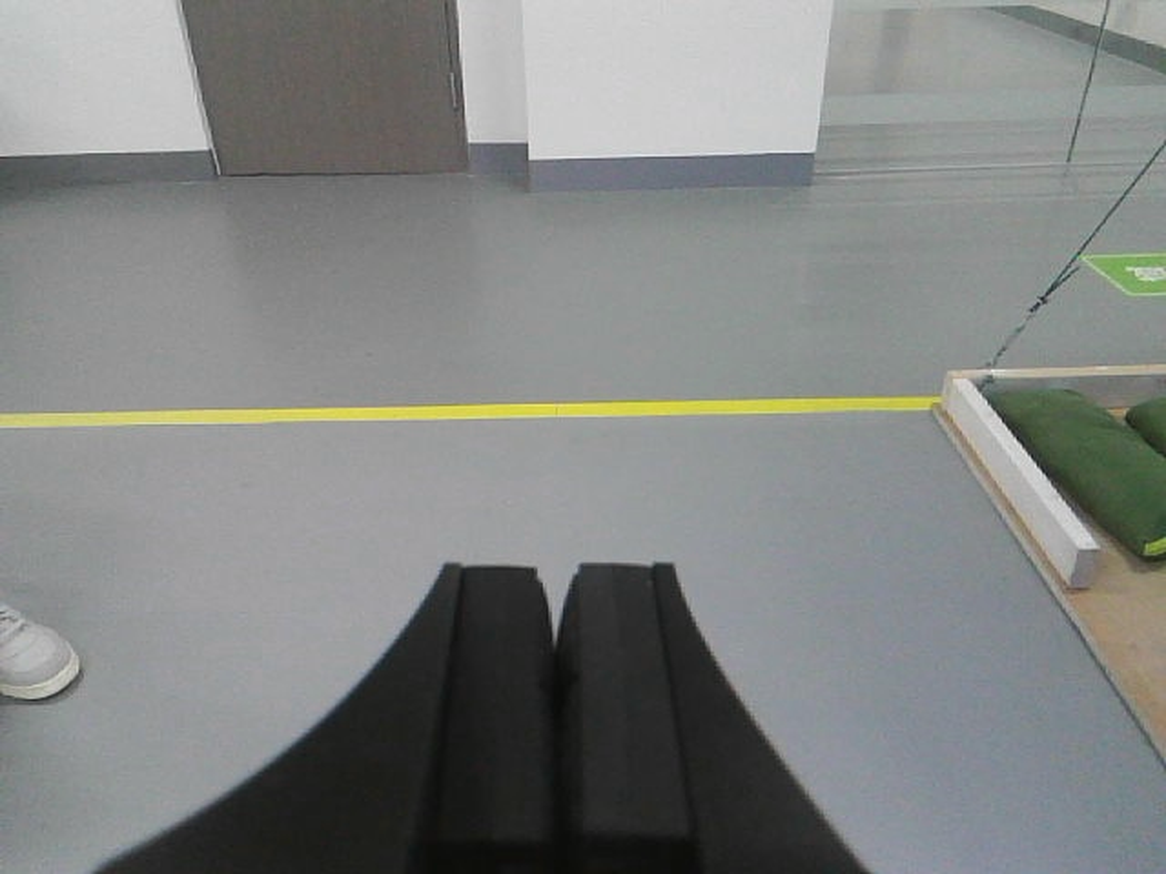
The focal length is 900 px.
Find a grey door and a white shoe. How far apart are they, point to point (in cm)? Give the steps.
Grey door: at (330, 82), depth ≈ 312.2 cm
White shoe: at (28, 658), depth ≈ 123.2 cm
Offset in the image plane ≈ 143.7 cm
Depth offset = 312.2 − 123.2 = 189.0 cm
Distance = √(offset in the image plane² + depth offset²) = √(143.7² + 189.0²) = 237.4 cm
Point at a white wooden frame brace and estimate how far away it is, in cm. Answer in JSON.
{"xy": [1021, 477], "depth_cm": 146.5}
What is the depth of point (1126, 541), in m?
1.378
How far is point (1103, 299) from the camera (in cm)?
221.4
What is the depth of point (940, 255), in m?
2.468
